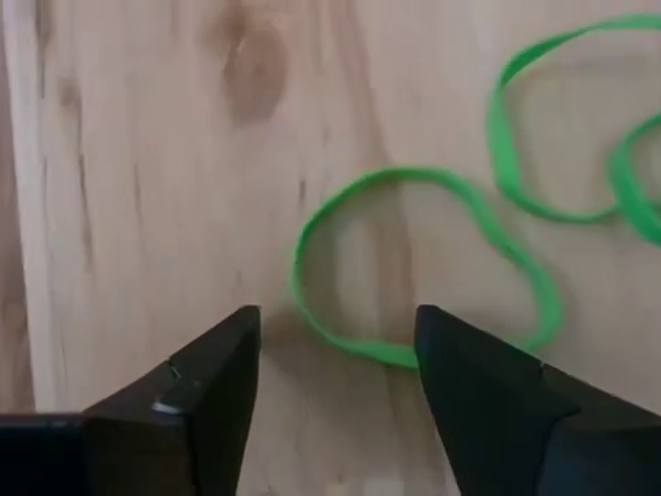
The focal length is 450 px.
The camera is separated from the spot at pixel x=398, y=354 by 11.4 cm.
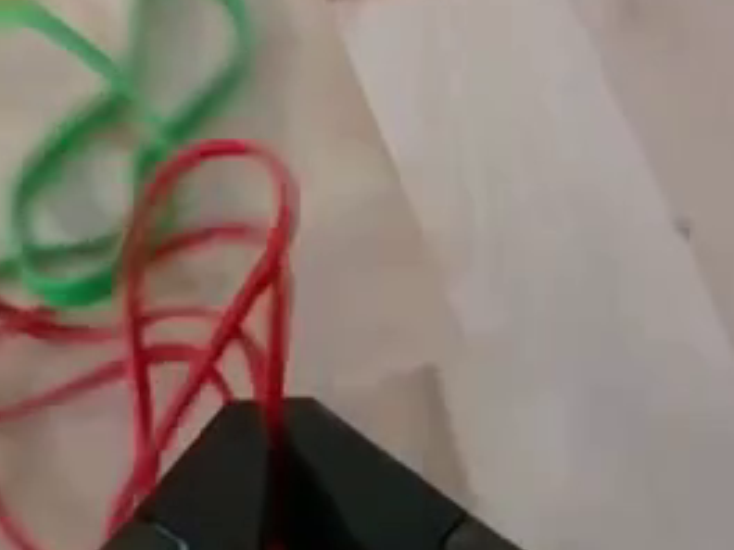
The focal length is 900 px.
The camera is separated from the spot at pixel x=148, y=112 by 16.2 cm.
